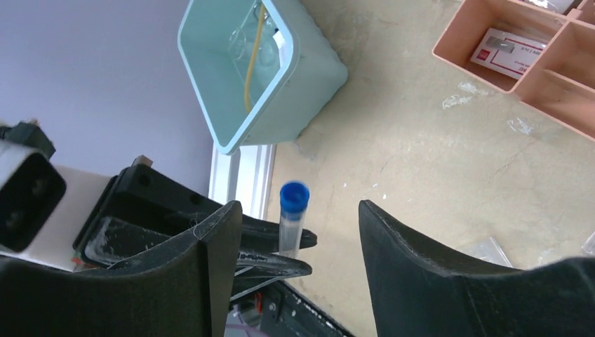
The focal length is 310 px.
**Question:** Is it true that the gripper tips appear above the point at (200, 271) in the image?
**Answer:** Yes.

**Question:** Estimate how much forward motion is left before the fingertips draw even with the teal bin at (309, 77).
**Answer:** 268 mm along the approach axis.

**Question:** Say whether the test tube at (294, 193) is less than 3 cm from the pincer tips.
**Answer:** yes

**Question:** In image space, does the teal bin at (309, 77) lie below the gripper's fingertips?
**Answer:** No.

